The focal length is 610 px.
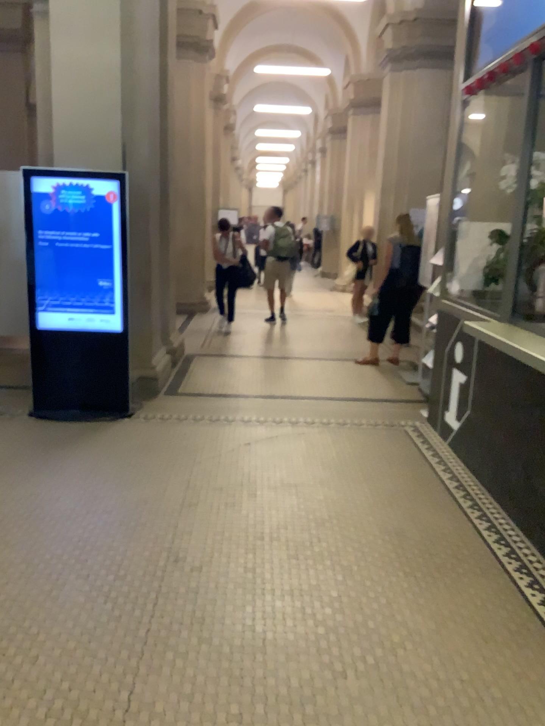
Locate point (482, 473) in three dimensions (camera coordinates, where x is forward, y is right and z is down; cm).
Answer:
(359, 124, 70)

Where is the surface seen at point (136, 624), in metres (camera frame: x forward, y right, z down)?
(2.30, -0.51, 1.01)

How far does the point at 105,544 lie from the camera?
2840 mm

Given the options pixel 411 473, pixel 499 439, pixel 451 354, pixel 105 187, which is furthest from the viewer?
pixel 105 187

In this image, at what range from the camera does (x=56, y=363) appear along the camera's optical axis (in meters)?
4.46

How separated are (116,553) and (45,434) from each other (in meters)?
1.76

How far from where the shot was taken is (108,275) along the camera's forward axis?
4.62 meters

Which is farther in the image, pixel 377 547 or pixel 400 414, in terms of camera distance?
pixel 400 414

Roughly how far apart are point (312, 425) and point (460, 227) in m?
1.91

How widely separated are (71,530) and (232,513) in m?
0.80

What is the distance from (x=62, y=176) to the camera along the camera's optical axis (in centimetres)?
443

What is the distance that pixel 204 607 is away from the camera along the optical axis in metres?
2.41

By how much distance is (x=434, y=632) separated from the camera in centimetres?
231

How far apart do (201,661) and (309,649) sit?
0.39 meters

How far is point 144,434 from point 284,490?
4.25ft

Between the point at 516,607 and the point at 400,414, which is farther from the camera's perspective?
the point at 400,414

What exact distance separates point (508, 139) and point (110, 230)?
2799 mm

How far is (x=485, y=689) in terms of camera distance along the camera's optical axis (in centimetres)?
203

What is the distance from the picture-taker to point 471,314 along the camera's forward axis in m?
3.66

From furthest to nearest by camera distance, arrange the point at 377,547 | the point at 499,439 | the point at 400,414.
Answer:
the point at 400,414 > the point at 499,439 > the point at 377,547

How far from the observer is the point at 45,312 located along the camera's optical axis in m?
4.58

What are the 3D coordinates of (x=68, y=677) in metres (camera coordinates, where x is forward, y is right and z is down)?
(2.02, -0.67, 1.07)
